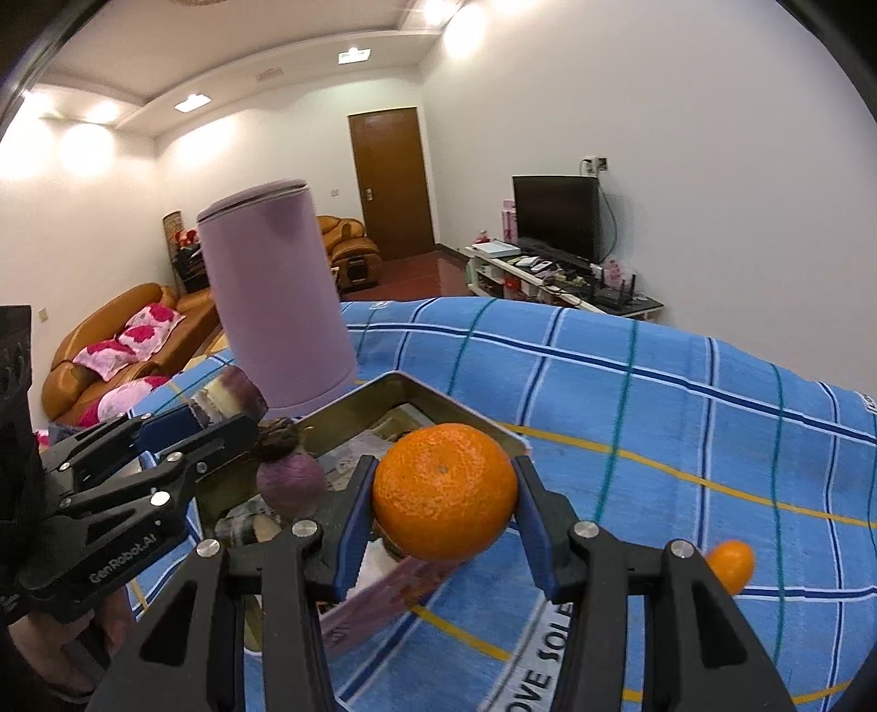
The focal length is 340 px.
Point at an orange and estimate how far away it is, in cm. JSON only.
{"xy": [445, 485], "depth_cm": 9.1}
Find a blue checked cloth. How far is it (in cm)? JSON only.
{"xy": [665, 434], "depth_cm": 21.6}
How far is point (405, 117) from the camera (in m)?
3.296
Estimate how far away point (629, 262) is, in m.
1.374
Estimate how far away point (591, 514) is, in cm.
19.2
